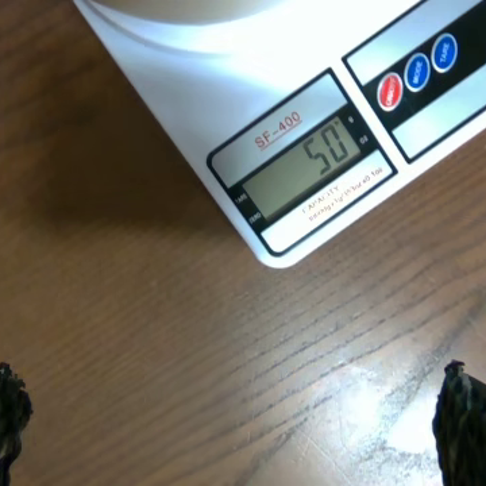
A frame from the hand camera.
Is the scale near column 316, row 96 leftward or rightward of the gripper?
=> right
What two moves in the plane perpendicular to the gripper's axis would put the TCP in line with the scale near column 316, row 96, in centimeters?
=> right 3.6 / up 4.6
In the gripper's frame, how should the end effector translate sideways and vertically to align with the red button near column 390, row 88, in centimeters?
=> right 6.9 / up 4.9
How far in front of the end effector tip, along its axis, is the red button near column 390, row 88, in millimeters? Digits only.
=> 131
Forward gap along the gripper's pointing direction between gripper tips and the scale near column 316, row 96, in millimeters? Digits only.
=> 128
